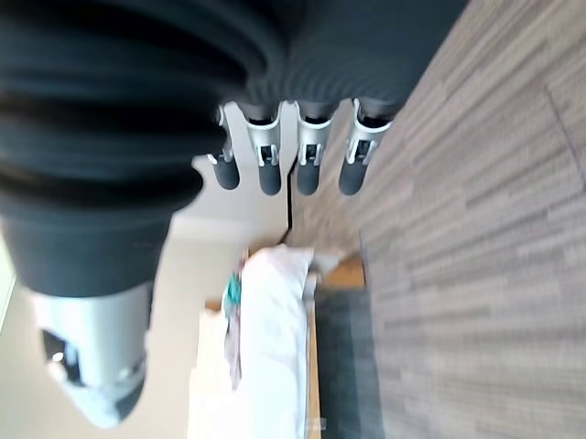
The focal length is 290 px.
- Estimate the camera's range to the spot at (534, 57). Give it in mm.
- Approximately 696mm.
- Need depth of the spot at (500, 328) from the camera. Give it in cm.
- The depth is 72.5cm.
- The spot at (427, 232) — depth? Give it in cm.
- Roughly 98.8cm from the viewpoint.
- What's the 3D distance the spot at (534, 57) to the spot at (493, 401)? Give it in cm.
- They're about 87.6cm apart.
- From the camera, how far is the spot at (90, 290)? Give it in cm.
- The depth is 9.1cm.
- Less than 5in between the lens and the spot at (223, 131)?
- Yes
